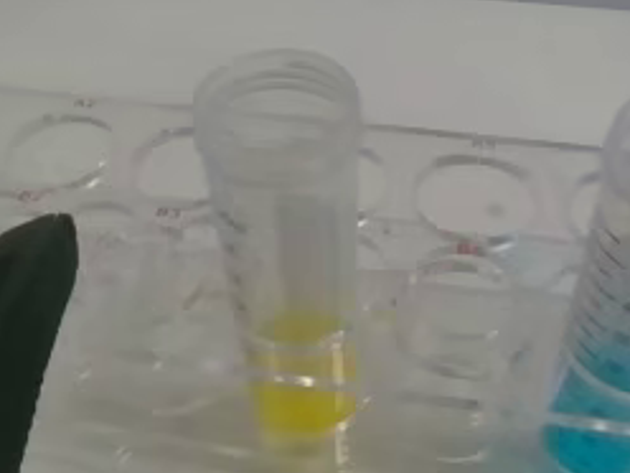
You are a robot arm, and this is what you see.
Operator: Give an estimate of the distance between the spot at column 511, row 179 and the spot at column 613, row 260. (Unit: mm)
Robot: ~157 millimetres
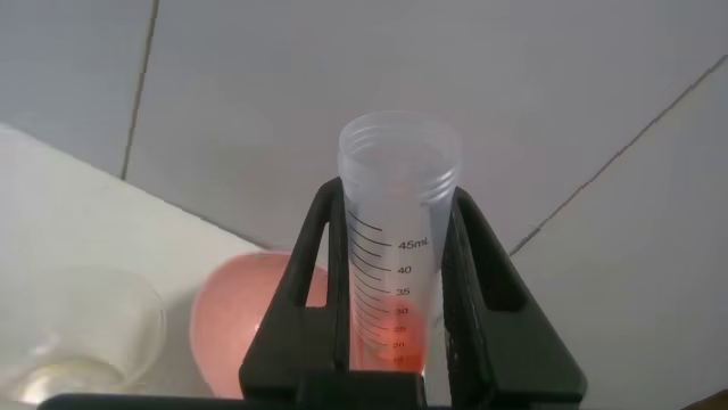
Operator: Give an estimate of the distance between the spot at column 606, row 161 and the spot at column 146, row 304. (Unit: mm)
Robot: ~417 millimetres
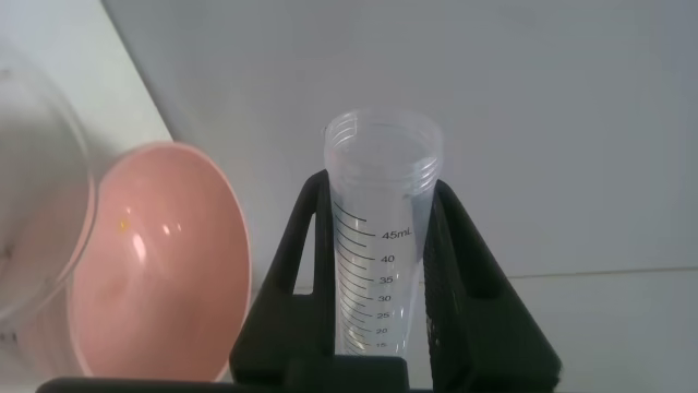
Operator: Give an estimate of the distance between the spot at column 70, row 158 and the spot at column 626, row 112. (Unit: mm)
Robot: ~381 millimetres
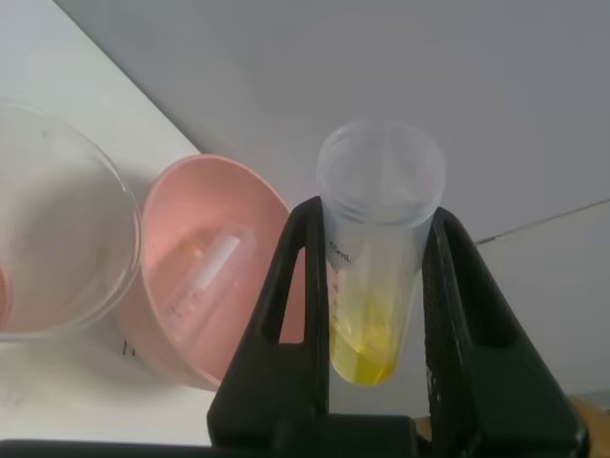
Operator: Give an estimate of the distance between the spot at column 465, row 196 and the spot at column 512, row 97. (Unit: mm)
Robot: ~97 millimetres
